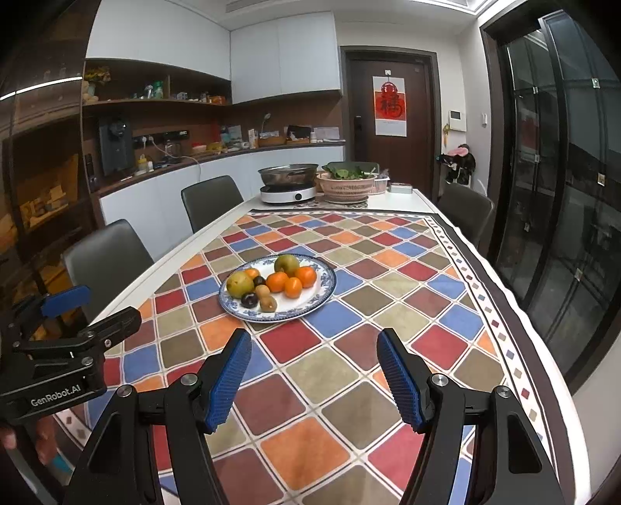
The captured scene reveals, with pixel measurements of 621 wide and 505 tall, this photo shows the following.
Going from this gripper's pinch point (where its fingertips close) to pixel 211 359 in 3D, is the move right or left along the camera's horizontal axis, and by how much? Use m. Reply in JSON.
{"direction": "left", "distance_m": 0.044}

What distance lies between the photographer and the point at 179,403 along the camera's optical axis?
61mm

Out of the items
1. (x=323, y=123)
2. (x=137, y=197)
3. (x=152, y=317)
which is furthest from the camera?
(x=323, y=123)

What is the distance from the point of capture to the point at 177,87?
4.200ft

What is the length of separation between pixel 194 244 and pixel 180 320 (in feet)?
1.176

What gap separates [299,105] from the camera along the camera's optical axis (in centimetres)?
191.4

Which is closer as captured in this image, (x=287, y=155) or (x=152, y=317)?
(x=152, y=317)

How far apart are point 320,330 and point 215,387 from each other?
270 mm

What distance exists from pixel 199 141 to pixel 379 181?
174.0 cm

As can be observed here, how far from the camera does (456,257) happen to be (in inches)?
19.77

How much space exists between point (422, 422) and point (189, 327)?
1.239 ft

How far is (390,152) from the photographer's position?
7.110 feet

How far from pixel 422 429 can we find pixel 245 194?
210.6cm

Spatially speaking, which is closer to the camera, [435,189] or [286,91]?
[286,91]

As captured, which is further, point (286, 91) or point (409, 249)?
point (286, 91)

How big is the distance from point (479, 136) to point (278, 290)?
2.178 metres

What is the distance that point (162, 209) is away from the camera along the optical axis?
1080 mm

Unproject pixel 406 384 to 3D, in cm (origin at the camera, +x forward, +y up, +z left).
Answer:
(7.7, -4.4, -3.5)

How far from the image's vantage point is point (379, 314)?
35.8 centimetres

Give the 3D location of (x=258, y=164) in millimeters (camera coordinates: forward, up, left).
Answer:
(2005, 946, 507)

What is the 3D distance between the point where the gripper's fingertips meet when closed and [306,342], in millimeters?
200

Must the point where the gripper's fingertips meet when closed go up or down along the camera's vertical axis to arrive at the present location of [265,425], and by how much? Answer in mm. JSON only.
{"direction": "down", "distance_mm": 130}

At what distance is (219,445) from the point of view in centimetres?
18.4

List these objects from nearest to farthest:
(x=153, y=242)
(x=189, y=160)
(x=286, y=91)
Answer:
1. (x=153, y=242)
2. (x=189, y=160)
3. (x=286, y=91)

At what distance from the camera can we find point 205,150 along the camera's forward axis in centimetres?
166.4

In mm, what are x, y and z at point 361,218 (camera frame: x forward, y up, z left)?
(755, 160, -155)

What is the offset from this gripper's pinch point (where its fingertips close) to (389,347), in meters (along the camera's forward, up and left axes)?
(-0.029, 0.000, -0.033)
